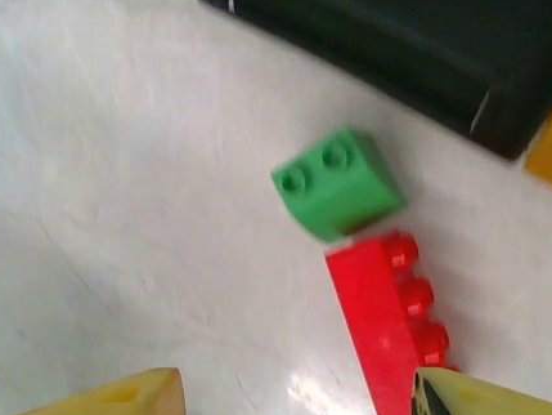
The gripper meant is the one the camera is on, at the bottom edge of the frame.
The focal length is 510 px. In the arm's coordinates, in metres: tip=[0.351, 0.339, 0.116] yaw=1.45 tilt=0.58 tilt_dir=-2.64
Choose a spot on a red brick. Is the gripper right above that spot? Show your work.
Red brick: at (389, 325)
Spot straight below the gripper: (376, 315)
Offset right in the picture ≈ 0.003 m
Offset up in the picture ≈ -0.003 m
Picture right, in the arm's axes = (cos(yaw), sin(yaw)) = (cos(1.45), sin(1.45)) = (0.121, 0.993)
Picture up, in the arm's axes = (-sin(yaw), cos(yaw)) = (-0.993, 0.121)
Move = offset right · picture right + offset up · picture up = 0.003 · (0.121, 0.993) + (-0.003) · (-0.993, 0.121) = (0.003, 0.003) m
New position = tip + move = (0.351, 0.339) + (0.003, 0.003) = (0.354, 0.342) m
Distance to move = √(0.003² + 0.003²) = 0.004 m
Lined up (within 0.02 m)? 0.004 < 0.02, so yes
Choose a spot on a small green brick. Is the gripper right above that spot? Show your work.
Small green brick: at (339, 183)
Spot straight below the gripper: (376, 315)
Offset right in the picture ≈ -0.012 m
Offset up in the picture ≈ 0.042 m
Picture right, in the arm's axes = (cos(yaw), sin(yaw)) = (cos(1.45), sin(1.45)) = (0.121, 0.993)
Picture up, in the arm's axes = (-sin(yaw), cos(yaw)) = (-0.993, 0.121)
Move = offset right · picture right + offset up · picture up = -0.012 · (0.121, 0.993) + 0.042 · (-0.993, 0.121) = (-0.043, -0.007) m
New position = tip + move = (0.351, 0.339) + (-0.043, -0.007) = (0.308, 0.332) m
Distance to move = √((-0.043)² + (-0.007)²) = 0.044 m
Lined up (within 0.02 m)? 0.044 ≥ 0.02, so no
